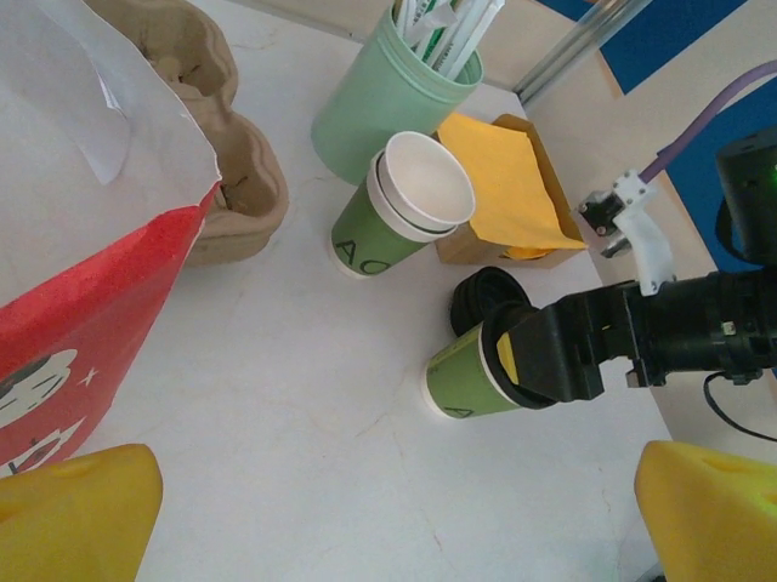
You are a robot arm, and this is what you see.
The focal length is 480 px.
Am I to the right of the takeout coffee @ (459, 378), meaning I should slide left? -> No
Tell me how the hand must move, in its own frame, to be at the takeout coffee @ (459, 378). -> Right 2.1 inches, down 6.4 inches, forward 10.0 inches
